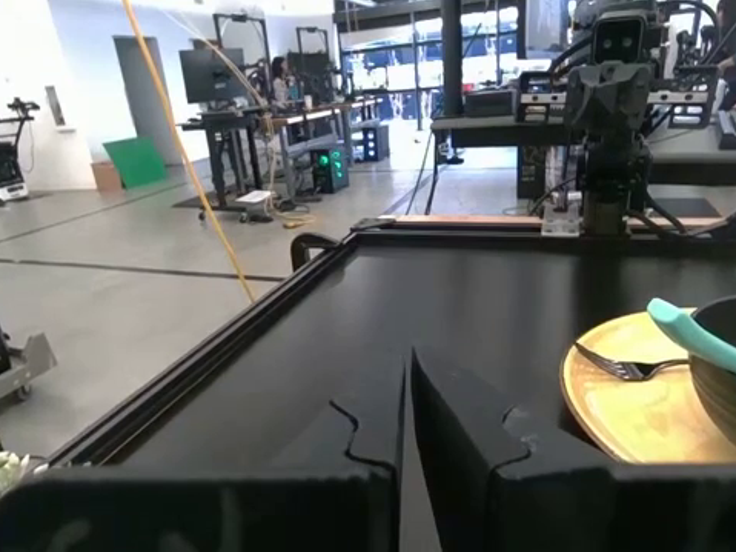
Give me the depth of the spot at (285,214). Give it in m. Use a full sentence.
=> Looking through the camera, the spot at (285,214) is about 4.13 m away.
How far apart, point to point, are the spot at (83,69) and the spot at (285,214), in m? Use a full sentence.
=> The distance of the spot at (83,69) from the spot at (285,214) is about 3.37 m.
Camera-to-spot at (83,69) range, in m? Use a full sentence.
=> The spot at (83,69) appears at a camera distance of 5.51 m.
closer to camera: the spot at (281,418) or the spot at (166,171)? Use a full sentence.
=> Of the spot at (281,418) and the spot at (166,171), nearest the camera position is the spot at (281,418).
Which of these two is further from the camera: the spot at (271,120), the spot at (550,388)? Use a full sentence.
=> Comparing the spot at (550,388) and the spot at (271,120), the more distant object is the spot at (271,120).
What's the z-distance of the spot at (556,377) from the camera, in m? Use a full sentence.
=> The spot at (556,377) lies at roughly 0.41 m from the camera.
